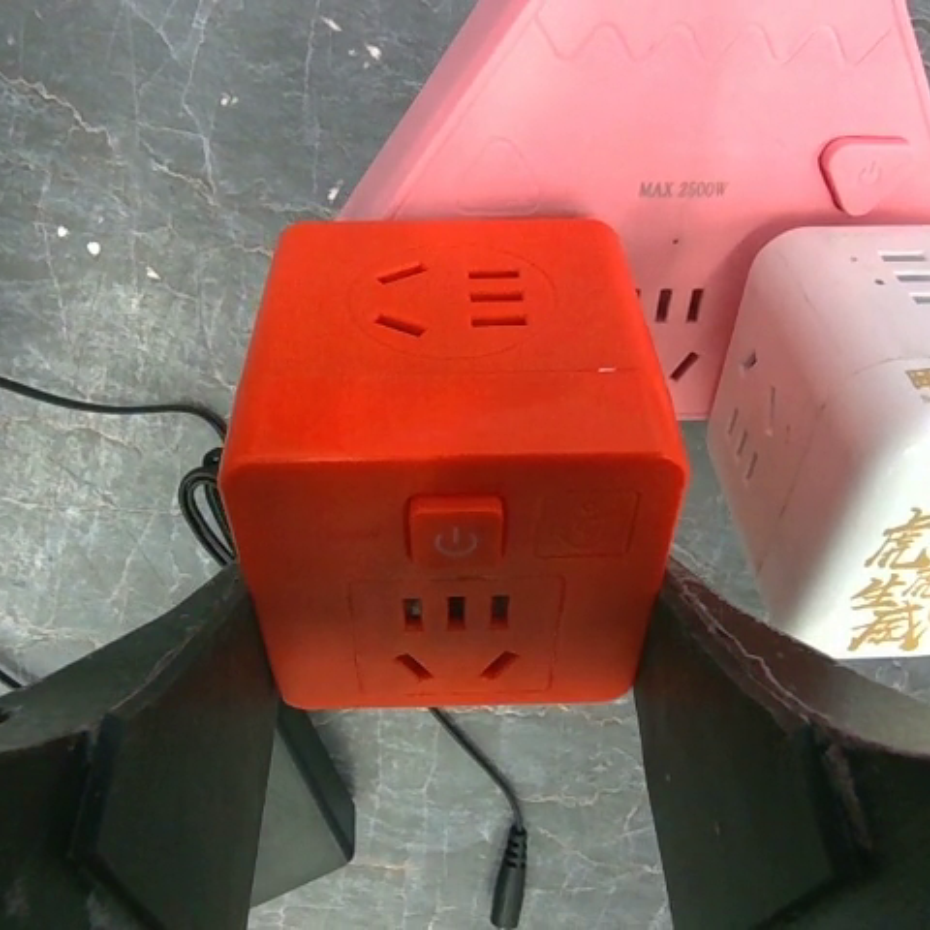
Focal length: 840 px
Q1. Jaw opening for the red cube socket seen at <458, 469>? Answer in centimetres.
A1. 5.4 cm.

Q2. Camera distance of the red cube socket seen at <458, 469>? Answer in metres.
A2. 0.098 m.

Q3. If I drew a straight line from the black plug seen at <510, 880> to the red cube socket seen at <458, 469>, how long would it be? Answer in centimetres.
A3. 17.2 cm.

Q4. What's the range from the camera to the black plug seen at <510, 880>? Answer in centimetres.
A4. 22.8 cm.

